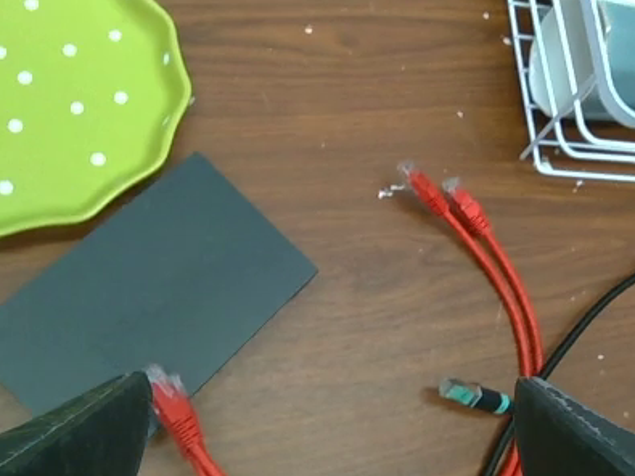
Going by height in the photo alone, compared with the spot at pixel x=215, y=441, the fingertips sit higher.
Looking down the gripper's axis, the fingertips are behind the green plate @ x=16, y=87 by 24.0 centimetres.
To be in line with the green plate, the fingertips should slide 18.8 centimetres to the left.
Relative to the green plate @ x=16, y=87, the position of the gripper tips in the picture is lower.
